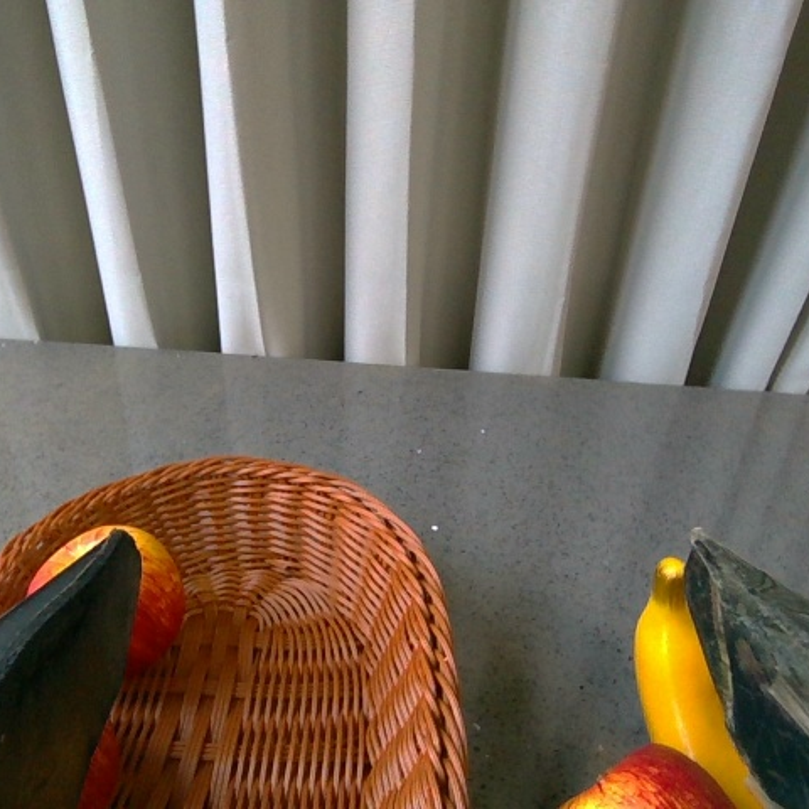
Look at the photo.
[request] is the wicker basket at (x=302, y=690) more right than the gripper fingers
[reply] no
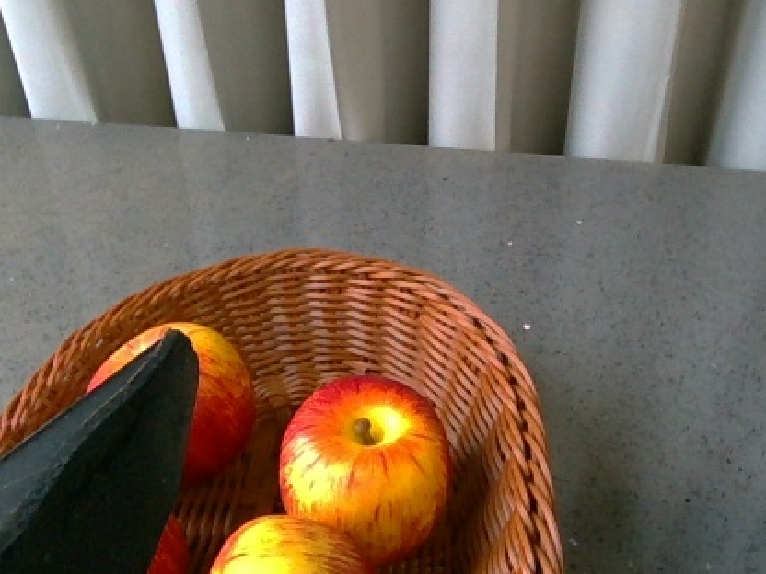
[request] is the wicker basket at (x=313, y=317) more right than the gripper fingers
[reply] no
